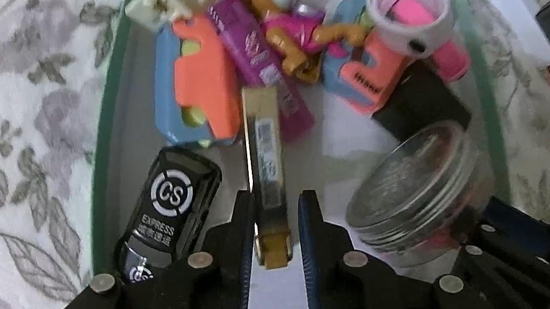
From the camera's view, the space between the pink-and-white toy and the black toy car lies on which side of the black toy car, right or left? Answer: Right
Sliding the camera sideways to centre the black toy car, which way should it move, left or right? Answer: Left
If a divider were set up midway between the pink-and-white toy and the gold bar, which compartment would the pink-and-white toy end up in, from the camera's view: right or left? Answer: Right
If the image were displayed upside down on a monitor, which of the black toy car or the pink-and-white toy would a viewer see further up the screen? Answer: The black toy car
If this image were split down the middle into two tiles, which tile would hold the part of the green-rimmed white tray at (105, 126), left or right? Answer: Left
